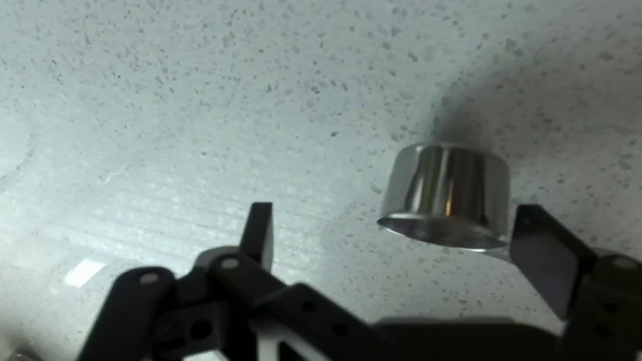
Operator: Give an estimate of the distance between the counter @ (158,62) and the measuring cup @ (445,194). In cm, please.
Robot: 16.3
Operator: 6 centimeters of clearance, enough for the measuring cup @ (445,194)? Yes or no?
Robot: yes
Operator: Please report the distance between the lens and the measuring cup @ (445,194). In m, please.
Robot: 0.167
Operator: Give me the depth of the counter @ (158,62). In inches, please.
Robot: 9.4
